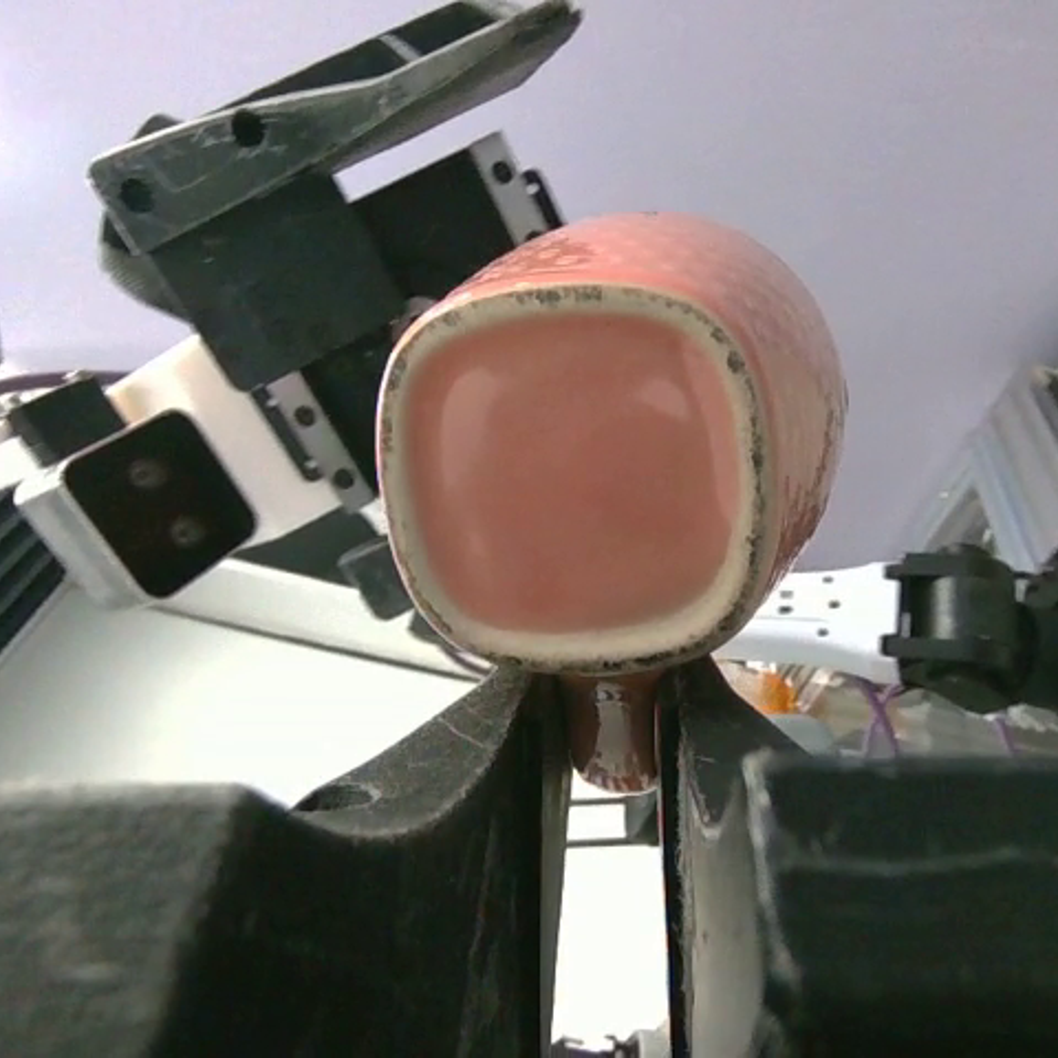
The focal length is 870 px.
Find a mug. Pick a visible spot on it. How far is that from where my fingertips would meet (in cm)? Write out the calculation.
Where the fingertips would meet: at (637, 621), depth ≈ 14.9 cm
Mug: at (611, 419), depth ≈ 8.9 cm
Forward = object depth − fingertip depth = 8.9 − 14.9 = -6.0 cm
Right of the fingertips ≈ -0.1 cm
Down from the fingertips ≈ -2.7 cm
Straight-line distance = √(forward² + right² + down²) = √((-6.0)² + (-0.1)² + (-2.7)²) = 6.6 cm
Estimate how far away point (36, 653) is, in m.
2.284
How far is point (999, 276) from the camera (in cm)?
68.4
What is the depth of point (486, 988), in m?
0.069
